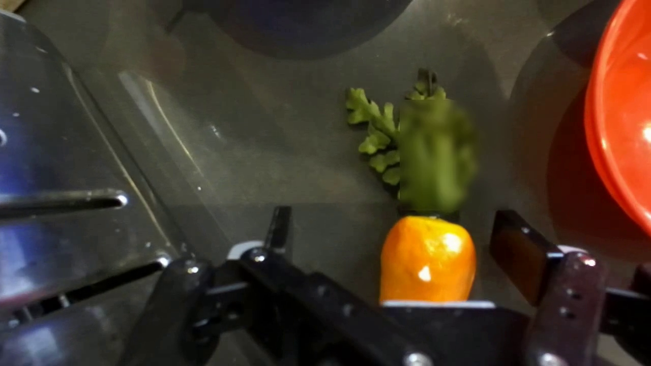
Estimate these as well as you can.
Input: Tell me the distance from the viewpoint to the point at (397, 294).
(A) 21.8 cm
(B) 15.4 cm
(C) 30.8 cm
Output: B
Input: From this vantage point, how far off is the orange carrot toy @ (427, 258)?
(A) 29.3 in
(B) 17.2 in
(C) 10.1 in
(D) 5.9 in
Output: D
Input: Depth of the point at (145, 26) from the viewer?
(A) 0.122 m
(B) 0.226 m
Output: B
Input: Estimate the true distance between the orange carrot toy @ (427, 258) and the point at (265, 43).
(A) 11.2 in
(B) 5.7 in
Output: B
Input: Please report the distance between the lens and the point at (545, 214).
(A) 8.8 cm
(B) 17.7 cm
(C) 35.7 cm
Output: B
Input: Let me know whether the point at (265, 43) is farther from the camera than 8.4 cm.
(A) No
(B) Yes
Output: B
